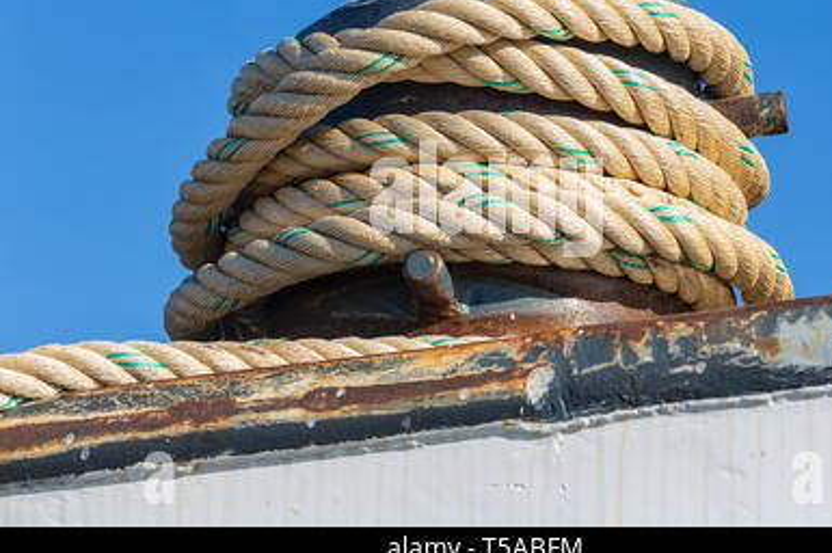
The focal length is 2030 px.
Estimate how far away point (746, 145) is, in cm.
158.5
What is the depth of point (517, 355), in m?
1.17
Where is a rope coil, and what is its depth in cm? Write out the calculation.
Position in the image: (500, 59)
Endpoints: (180, 189), (737, 128)
Apparent span = sqrt((737 - 180)^2 + (189 - 128)^2) = 560 px
Physical span ≈ 41.2 cm
Depth = focal length * physical span / apparent span = 2030 * 41.2 / 560 = 149.3 cm
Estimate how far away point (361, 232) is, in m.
1.44
